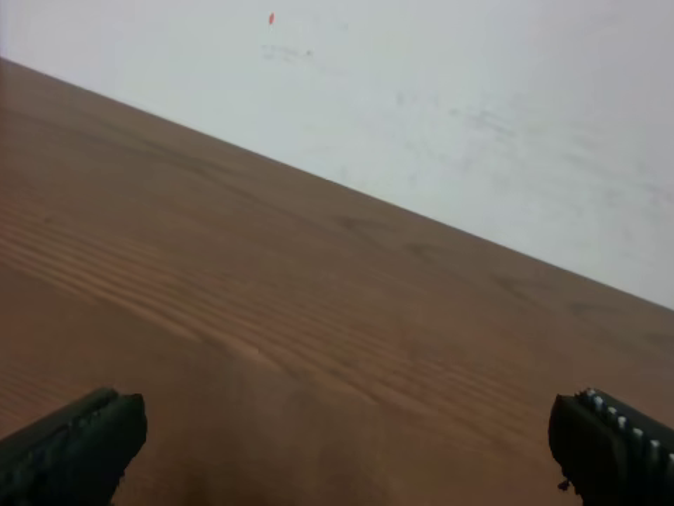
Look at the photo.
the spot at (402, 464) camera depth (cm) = 29.0
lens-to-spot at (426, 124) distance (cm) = 56.7
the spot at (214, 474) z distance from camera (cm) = 25.0
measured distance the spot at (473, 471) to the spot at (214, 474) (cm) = 16.9
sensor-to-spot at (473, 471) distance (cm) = 30.1
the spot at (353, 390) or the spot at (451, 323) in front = spot at (353, 390)
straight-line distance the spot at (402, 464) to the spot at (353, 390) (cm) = 6.2
